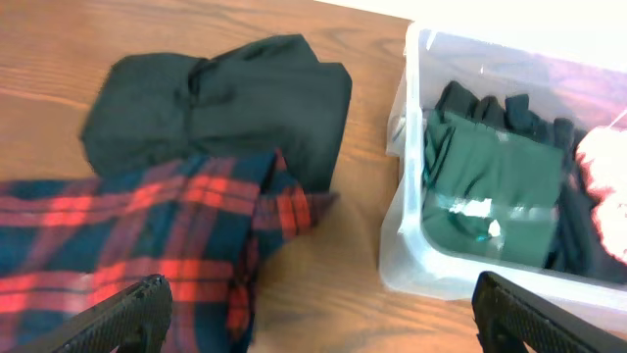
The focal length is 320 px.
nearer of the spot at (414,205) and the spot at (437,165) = The spot at (414,205)
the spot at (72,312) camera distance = 225 mm
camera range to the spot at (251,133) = 342 mm
